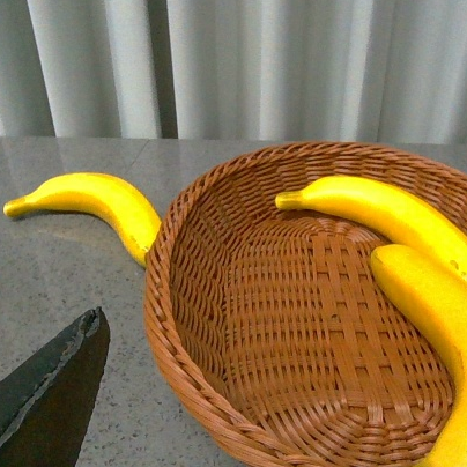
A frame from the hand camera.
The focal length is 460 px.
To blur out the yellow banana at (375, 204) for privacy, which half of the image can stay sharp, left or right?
left
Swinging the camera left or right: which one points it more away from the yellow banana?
left
